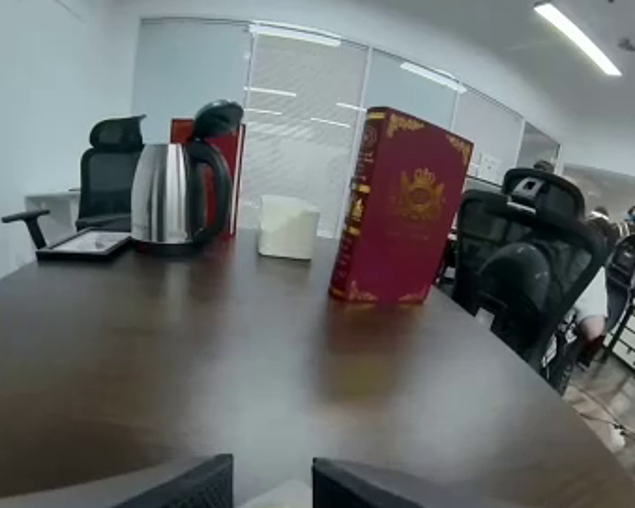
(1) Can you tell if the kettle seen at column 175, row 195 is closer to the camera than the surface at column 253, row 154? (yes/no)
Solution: yes
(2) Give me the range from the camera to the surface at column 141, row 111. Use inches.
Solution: 93.9
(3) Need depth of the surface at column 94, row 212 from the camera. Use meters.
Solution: 1.214
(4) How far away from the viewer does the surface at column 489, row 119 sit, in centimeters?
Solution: 326.2
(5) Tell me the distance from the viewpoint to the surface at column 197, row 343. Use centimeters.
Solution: 25.3
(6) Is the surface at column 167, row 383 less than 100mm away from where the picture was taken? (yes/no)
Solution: no
